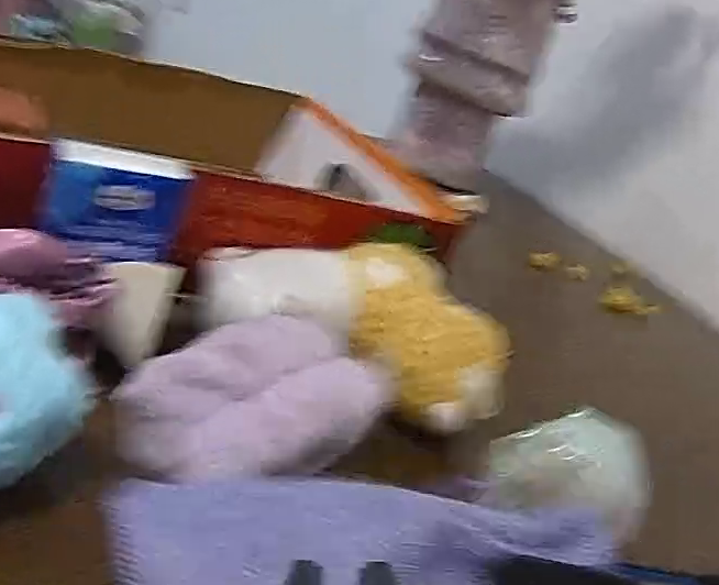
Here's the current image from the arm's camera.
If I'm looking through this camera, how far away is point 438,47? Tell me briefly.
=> Somewhere near 0.801 meters.
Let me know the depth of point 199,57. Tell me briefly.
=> It's roughly 1.889 meters from the lens.
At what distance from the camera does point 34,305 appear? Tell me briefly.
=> Estimated at 0.259 meters.
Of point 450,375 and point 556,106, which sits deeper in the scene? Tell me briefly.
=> I'd go with point 556,106.
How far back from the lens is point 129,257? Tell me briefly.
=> The depth is 0.324 meters.
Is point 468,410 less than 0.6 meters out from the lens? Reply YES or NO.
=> YES.
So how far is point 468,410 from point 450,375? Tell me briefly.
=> About 0.017 meters apart.
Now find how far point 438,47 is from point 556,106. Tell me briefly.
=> Somewhere around 0.266 meters.
